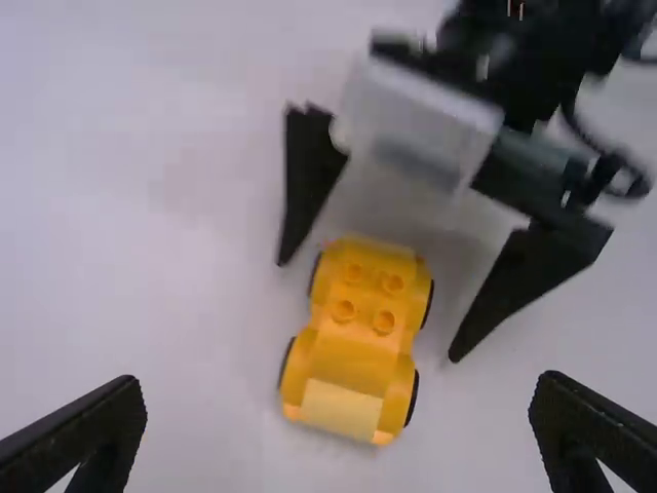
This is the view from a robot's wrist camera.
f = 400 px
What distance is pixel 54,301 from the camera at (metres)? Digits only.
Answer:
0.220
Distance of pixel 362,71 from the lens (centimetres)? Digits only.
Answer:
11.5
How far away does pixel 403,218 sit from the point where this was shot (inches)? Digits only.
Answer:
10.0
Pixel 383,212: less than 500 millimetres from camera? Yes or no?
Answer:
Yes
